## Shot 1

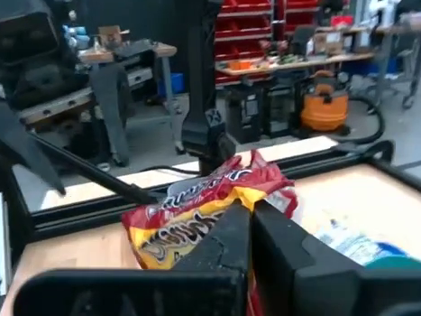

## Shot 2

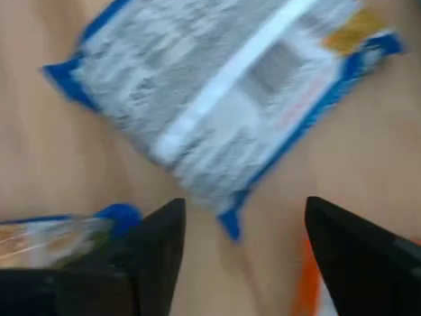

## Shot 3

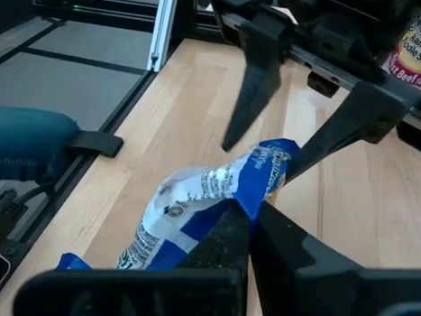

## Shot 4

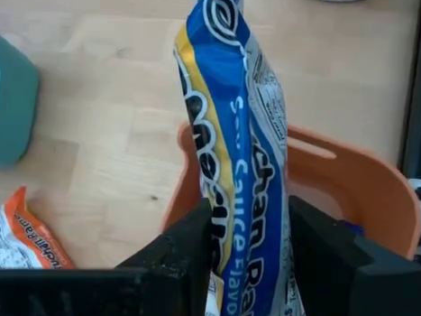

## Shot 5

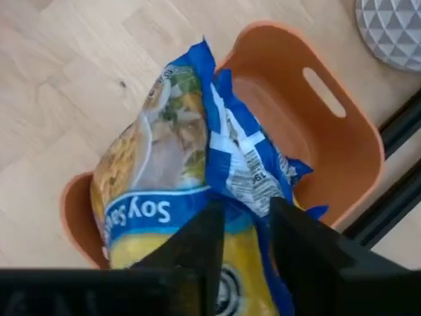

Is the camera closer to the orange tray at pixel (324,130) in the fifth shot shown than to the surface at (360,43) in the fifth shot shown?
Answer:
yes
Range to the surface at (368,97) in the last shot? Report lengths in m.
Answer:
roughly 0.28 m
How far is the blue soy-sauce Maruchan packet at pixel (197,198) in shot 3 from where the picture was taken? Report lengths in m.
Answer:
roughly 0.11 m
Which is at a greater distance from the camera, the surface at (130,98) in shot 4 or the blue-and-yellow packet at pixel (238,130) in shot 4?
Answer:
the surface at (130,98) in shot 4
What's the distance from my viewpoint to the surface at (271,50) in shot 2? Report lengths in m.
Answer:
roughly 0.12 m
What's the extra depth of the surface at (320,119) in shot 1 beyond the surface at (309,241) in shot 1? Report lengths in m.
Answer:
roughly 2.85 m
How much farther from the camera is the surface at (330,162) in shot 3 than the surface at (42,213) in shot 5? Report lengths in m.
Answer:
0.05 m
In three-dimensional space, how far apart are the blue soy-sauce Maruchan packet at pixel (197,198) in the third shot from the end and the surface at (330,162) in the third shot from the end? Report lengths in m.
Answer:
roughly 0.24 m
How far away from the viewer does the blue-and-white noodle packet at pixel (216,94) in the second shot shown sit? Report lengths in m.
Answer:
roughly 0.11 m
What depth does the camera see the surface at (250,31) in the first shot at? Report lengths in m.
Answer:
roughly 4.34 m
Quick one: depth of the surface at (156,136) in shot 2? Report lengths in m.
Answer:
roughly 0.12 m
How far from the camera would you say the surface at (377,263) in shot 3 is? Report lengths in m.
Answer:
roughly 0.23 m
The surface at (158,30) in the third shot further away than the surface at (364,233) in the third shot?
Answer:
yes
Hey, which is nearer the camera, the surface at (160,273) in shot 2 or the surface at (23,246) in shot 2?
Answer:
the surface at (160,273) in shot 2
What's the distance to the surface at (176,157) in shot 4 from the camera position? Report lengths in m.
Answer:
roughly 0.27 m
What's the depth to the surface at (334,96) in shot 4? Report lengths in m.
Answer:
roughly 0.24 m
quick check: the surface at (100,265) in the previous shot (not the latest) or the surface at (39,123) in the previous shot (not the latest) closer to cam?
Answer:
the surface at (100,265) in the previous shot (not the latest)
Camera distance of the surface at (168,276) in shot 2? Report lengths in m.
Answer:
roughly 0.08 m
